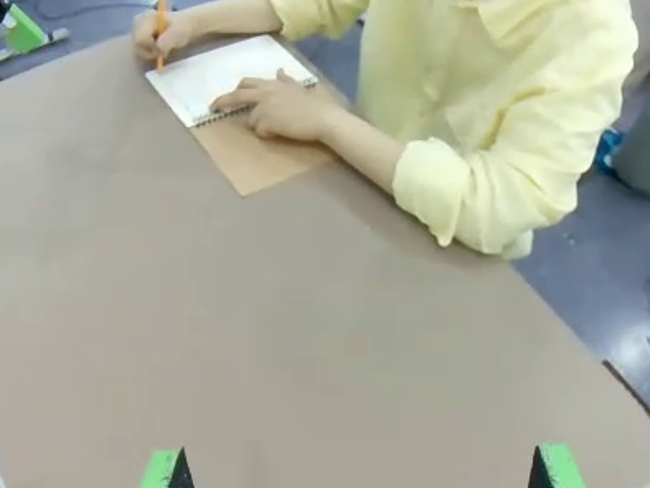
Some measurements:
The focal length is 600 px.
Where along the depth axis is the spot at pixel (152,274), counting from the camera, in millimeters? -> about 624 millimeters
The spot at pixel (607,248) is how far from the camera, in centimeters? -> about 198.7 centimeters
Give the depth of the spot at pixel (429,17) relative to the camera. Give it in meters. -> about 0.770 meters
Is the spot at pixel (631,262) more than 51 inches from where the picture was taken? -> yes
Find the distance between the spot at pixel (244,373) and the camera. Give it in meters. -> about 0.568 meters
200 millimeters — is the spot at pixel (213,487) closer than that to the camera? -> no
